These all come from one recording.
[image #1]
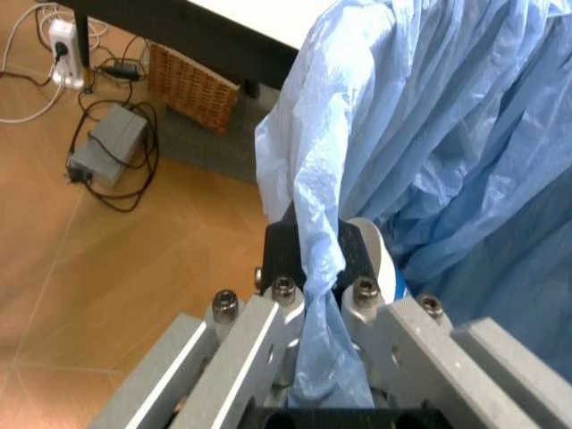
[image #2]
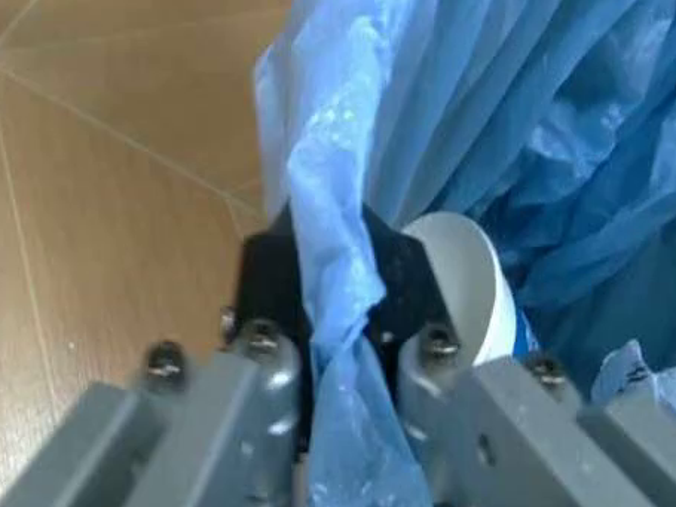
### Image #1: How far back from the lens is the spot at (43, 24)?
Approximately 46.0 inches

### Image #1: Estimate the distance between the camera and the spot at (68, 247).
Approximately 32.2 inches

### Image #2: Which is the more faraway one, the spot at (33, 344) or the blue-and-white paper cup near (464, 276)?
The spot at (33, 344)

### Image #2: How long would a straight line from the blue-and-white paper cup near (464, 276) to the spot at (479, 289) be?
Approximately 0.3 inches

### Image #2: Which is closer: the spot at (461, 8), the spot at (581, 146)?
The spot at (461, 8)

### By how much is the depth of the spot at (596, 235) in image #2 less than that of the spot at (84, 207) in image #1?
25.4 inches

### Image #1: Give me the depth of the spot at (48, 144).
Approximately 37.1 inches

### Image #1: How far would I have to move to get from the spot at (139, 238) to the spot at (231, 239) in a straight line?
Approximately 11.4 inches

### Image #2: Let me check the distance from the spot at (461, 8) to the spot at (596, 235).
Approximately 5.7 inches

